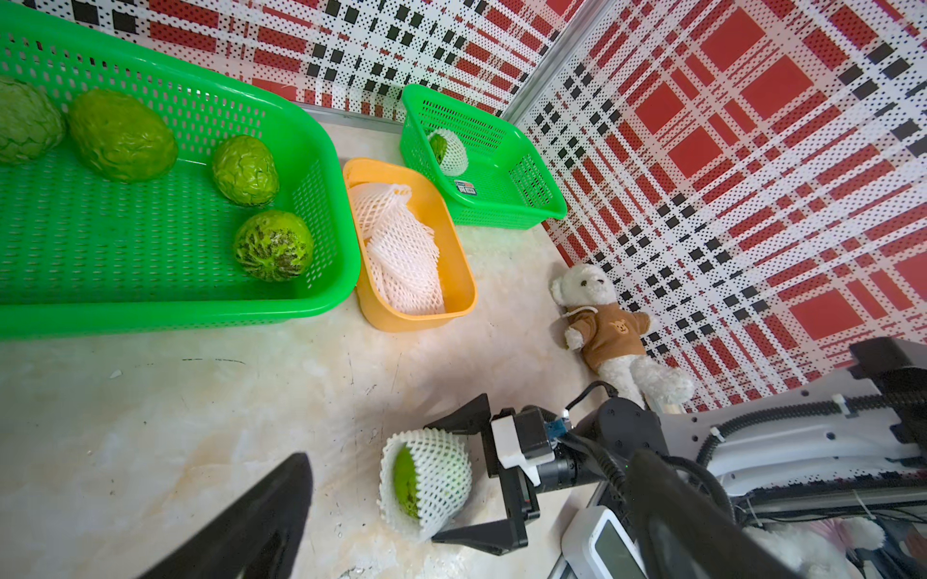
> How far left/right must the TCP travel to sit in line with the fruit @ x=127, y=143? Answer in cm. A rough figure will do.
30 cm left.
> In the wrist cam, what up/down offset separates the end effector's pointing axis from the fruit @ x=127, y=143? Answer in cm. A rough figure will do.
6 cm up.
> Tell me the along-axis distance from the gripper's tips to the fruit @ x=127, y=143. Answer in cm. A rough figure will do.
25 cm.
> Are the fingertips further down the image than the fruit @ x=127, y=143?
Yes.
